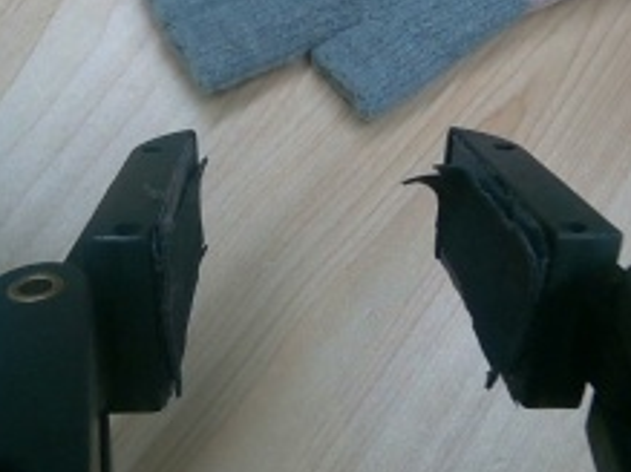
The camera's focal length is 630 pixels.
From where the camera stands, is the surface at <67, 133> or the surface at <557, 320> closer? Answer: I'd say the surface at <557, 320>.
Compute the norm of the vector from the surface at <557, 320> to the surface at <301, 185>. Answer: Best guess: 105 millimetres.
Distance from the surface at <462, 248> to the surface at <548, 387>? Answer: I'd say 27 millimetres.
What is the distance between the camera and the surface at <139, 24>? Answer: Somewhere near 185 millimetres.
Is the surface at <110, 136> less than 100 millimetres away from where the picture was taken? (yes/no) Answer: no
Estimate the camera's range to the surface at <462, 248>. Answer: That's 105 millimetres.
